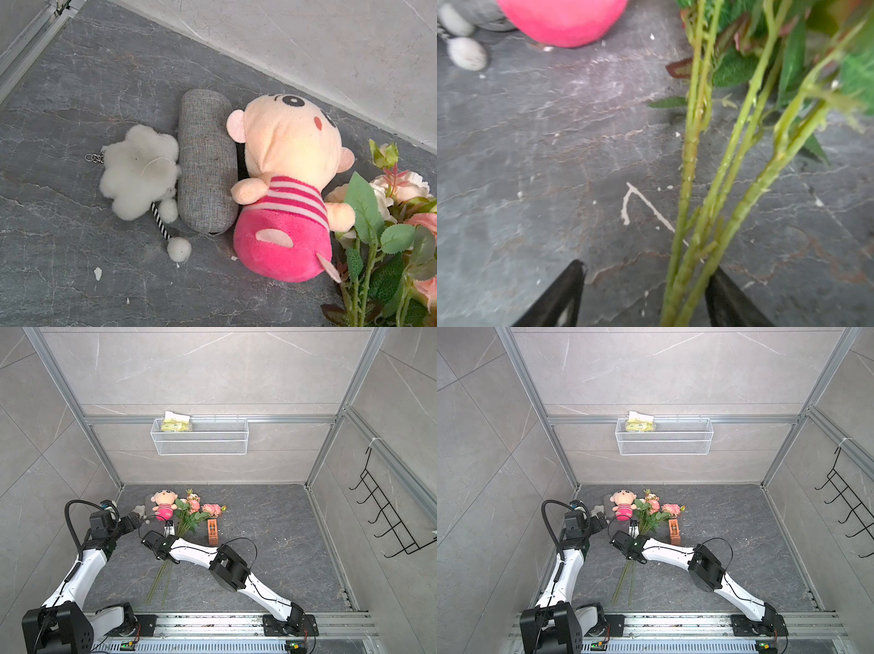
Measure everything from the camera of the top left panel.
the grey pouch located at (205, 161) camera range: 30.5 centimeters
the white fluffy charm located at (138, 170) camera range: 28.3 centimeters
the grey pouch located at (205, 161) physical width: 6.0 centimeters
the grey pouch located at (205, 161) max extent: 15.7 centimeters
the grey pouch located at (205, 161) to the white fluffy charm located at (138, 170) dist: 6.8 centimeters
